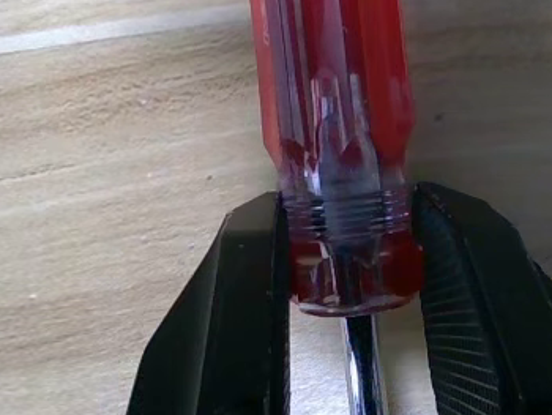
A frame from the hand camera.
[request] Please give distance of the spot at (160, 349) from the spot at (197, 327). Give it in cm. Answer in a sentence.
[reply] The spot at (160, 349) and the spot at (197, 327) are 0.5 cm apart.
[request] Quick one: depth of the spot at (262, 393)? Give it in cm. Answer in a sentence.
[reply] The spot at (262, 393) is at a depth of 6.3 cm.
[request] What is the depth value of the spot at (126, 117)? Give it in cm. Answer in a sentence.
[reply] From where the picture was taken, the spot at (126, 117) is about 11.5 cm away.
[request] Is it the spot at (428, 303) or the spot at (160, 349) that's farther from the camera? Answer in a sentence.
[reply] Given the spot at (428, 303) and the spot at (160, 349), the farther one from the lens is the spot at (428, 303).
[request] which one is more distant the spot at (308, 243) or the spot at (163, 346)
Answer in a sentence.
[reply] When the spot at (308, 243) and the spot at (163, 346) are compared by camera distance, the farther is the spot at (308, 243).
